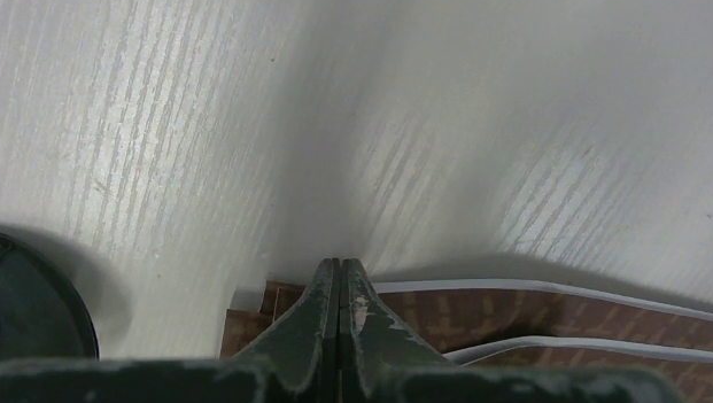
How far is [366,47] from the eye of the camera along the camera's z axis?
0.127 meters

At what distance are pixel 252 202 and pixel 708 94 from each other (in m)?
0.136

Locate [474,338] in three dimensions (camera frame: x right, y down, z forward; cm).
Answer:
(3.8, 4.4, 16.0)

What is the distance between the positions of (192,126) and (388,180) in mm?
55

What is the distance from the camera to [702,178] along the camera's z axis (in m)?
0.156

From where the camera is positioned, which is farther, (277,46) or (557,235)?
(557,235)

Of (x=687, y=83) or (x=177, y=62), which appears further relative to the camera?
(x=687, y=83)

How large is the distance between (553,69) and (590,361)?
102 millimetres

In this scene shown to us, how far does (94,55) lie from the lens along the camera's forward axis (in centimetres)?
11.9

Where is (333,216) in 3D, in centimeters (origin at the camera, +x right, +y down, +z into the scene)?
(-0.7, 0.4, 14.4)

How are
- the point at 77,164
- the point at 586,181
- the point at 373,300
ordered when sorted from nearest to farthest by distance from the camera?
the point at 373,300, the point at 77,164, the point at 586,181

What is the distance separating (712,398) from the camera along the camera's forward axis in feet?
0.614

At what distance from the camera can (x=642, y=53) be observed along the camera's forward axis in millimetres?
137

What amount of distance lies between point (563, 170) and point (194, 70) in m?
0.107

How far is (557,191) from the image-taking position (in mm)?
151

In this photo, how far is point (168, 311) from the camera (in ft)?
0.487

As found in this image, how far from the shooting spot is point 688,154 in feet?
0.499

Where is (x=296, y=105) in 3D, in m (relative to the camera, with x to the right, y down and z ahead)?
(-0.016, -0.025, 0.130)

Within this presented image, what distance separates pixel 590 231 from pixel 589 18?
6.5 centimetres

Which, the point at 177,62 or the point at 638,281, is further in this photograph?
the point at 638,281

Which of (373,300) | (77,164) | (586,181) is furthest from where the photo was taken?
(586,181)

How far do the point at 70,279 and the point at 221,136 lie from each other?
62mm

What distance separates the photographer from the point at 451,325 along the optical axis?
157 mm
